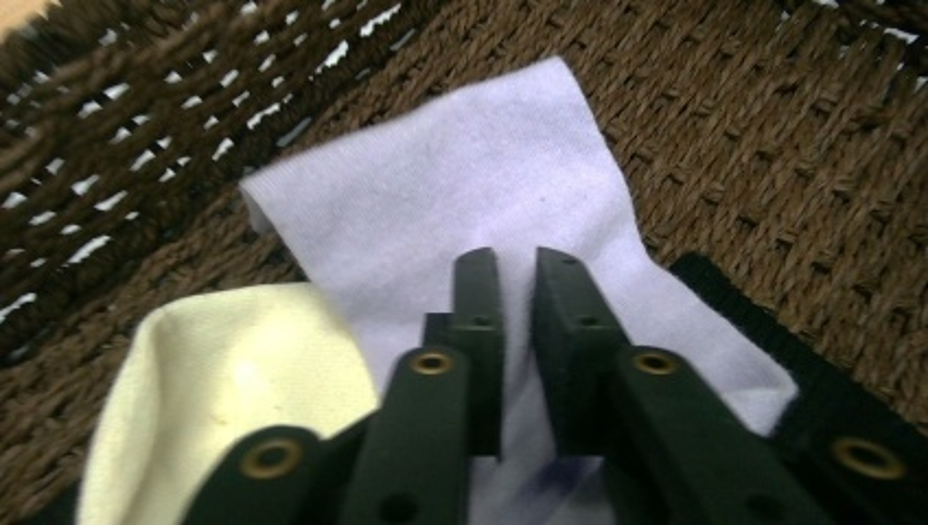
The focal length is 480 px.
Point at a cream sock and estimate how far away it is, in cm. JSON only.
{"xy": [219, 383], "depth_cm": 11.5}
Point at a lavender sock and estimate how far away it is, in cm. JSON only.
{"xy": [482, 187], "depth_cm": 10.5}
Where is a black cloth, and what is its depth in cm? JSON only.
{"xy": [754, 322], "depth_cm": 12.5}
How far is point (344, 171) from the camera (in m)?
0.097
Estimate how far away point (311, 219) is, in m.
0.097
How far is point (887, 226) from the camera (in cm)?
13.7
